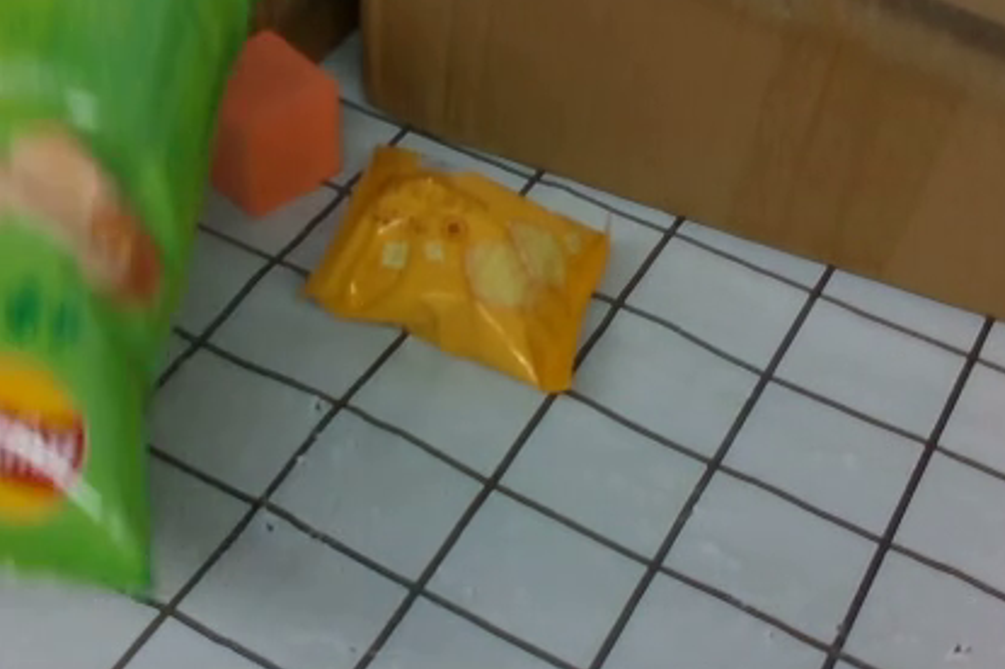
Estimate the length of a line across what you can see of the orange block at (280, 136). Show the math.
Real span ≈ 4.9 cm
Opposite edges: (268, 212), (295, 47)
Span in the image = √((295 - 268)² + (212 - 47)²) = 167 px
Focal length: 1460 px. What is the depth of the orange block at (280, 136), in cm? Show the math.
Depth = focal length · real span / span in the image = 1460 · 4.9 / 167 = 42.8 cm
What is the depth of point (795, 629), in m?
0.362
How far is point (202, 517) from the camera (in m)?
0.374
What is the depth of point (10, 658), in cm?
34.6
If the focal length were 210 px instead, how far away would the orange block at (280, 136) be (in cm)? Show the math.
Depth = focal length · real span / span in the image = 210 · 4.9 / 167 = 6.2 cm
